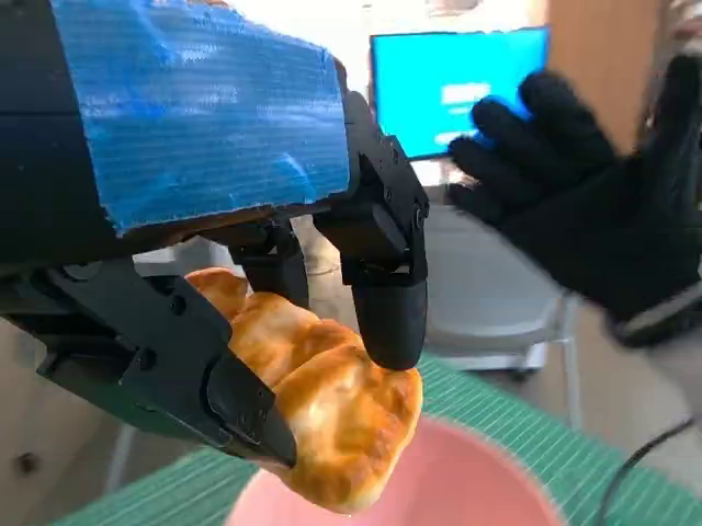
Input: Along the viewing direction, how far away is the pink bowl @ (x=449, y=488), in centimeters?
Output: It's roughly 31.3 centimeters from the lens.
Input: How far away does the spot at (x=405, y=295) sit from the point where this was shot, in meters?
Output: About 0.134 meters from the camera.
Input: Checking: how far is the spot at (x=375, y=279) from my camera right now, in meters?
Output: 0.135 meters, roughly.
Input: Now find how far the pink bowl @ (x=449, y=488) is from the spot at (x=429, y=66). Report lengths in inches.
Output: About 44.1 inches apart.
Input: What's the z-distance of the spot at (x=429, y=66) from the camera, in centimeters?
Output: I'd say 116.9 centimeters.
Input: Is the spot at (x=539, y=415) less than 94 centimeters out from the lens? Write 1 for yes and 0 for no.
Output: 1
